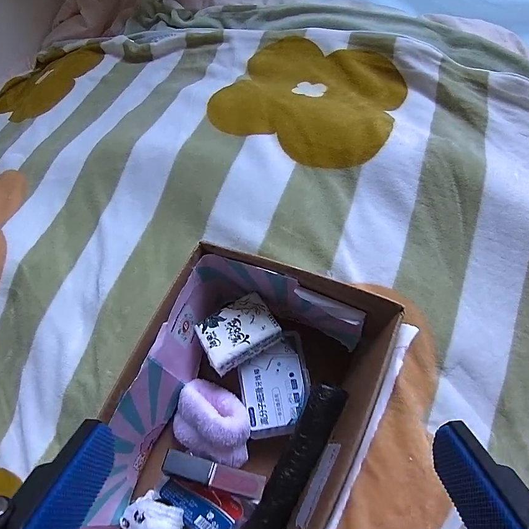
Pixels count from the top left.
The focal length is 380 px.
pixel of the open cardboard box:
370,365
the blanket @ 518,266 camera distance:
320 mm
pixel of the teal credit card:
no teal credit card in this image
black roll pixel:
299,482
